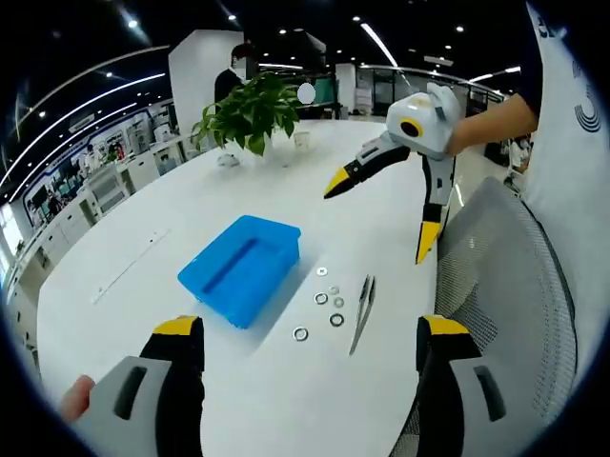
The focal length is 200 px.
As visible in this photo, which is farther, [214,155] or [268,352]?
[214,155]

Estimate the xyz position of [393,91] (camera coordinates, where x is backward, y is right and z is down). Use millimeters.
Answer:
(-4807, 2621, -4329)

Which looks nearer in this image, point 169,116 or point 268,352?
point 268,352

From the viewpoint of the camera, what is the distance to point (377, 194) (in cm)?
48.3

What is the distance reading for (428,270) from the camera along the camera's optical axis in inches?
11.19

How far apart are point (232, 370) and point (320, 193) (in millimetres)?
431

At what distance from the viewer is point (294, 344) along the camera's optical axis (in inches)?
8.53

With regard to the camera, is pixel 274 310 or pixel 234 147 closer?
pixel 274 310

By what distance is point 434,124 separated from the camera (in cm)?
15.1

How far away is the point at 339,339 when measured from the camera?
0.218 metres

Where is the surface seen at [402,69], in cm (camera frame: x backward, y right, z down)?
(-417.7, 285.9, -494.0)

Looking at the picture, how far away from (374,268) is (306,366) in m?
0.180

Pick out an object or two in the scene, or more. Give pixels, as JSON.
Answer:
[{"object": "grey mesh chair", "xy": [496, 276]}]

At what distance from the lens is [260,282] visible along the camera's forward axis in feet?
0.783

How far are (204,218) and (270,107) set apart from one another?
1.271 ft

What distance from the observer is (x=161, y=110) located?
3364 mm

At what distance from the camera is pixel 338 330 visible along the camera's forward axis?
22.7cm

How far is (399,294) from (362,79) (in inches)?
275.16
